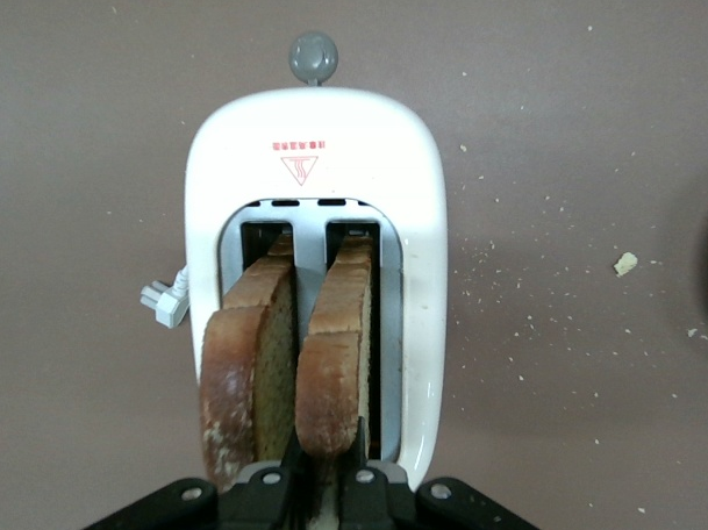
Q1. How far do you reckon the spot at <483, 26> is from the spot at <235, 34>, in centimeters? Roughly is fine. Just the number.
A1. 19

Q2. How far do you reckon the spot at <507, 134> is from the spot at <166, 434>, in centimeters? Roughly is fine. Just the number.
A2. 40

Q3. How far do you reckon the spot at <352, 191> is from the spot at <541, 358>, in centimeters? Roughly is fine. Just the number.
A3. 26

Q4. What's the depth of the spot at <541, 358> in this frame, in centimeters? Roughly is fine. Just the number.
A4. 38

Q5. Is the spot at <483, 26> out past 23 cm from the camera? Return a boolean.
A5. true

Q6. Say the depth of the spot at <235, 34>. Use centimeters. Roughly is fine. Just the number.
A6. 35

